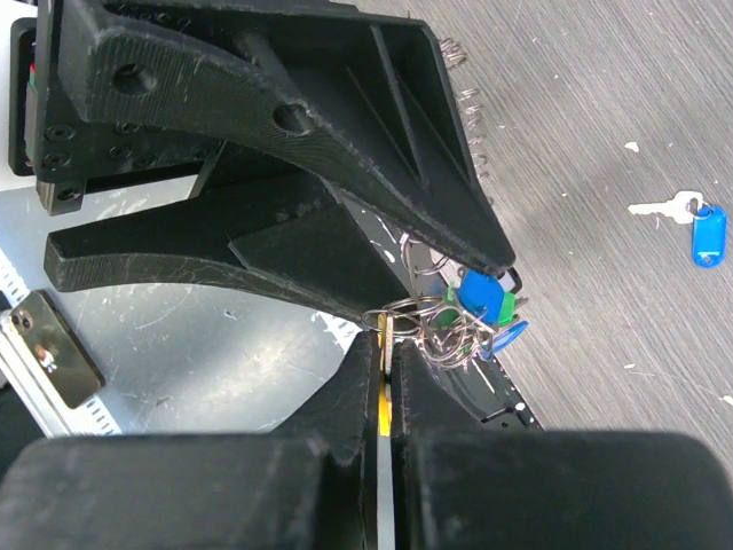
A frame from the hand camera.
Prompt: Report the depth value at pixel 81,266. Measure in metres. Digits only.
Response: 0.141

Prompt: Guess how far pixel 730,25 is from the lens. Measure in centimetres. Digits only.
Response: 34.4

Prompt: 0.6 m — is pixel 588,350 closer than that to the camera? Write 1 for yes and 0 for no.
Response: 1

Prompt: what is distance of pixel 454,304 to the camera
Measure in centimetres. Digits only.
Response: 18.3

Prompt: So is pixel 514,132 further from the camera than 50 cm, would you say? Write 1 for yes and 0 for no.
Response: 0

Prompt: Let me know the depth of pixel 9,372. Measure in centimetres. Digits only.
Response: 69.8

